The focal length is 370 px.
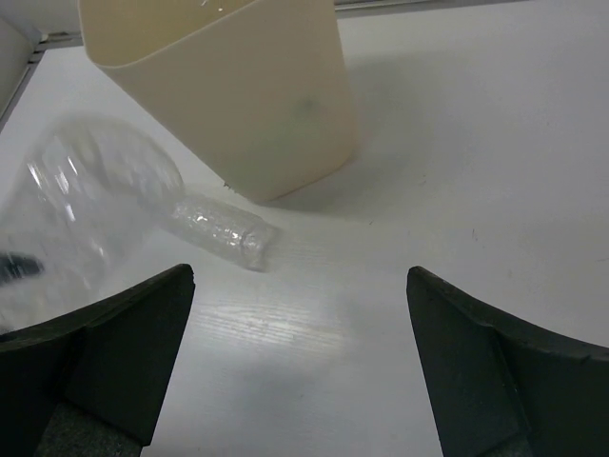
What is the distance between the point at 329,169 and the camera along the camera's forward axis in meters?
0.481

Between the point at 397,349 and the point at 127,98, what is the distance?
620mm

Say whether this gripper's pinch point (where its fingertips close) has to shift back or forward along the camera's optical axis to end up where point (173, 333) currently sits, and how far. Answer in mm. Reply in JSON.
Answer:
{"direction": "back", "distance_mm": 19}

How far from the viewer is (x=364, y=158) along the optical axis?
49.0cm

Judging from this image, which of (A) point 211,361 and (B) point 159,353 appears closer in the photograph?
(B) point 159,353

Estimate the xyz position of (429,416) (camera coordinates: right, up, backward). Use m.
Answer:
(0.114, -0.186, -0.360)

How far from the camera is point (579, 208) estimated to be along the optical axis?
397 mm

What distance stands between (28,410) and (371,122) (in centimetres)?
49.4

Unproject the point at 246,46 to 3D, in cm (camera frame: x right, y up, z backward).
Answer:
(-5.0, 13.5, -27.9)

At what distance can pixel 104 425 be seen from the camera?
0.087 m

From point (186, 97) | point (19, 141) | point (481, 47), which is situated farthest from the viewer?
point (19, 141)

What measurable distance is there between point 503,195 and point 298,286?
259 millimetres

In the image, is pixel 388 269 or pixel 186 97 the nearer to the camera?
pixel 186 97

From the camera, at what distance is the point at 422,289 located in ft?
0.419

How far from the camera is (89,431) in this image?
8.2 cm

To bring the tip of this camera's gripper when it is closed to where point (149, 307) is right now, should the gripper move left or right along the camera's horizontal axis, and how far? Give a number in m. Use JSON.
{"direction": "left", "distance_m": 0.043}

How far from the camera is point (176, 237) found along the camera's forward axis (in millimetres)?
521

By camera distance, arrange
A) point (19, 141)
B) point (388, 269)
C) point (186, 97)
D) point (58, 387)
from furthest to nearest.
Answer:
point (19, 141) > point (388, 269) > point (186, 97) > point (58, 387)

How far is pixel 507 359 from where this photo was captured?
0.072 m

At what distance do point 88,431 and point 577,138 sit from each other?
20.34 inches

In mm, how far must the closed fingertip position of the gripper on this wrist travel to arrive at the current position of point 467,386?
76

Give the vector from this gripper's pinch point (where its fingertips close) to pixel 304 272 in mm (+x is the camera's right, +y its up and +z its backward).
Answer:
(-5, -38, -302)

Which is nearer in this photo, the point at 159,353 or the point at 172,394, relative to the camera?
the point at 159,353

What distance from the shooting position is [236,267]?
0.478 meters

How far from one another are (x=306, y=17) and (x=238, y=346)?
0.348 m

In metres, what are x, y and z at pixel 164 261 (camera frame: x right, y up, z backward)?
(-0.204, -0.049, -0.511)

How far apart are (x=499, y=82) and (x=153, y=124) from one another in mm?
528
